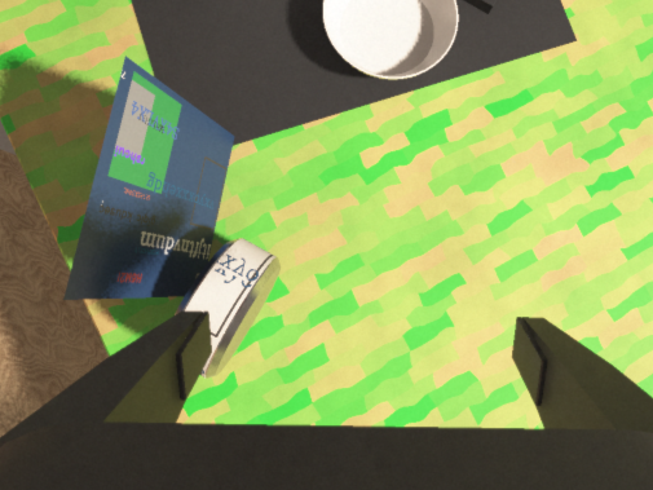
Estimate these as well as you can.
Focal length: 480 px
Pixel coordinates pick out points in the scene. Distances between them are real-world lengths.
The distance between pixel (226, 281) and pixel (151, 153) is 8.4 cm.
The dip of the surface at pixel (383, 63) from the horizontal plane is 0 deg.
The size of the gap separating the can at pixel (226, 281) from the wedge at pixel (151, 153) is 0.9 cm.
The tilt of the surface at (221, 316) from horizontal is 1 deg.
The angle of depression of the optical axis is 87 deg.
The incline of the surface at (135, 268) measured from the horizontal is 77 deg.
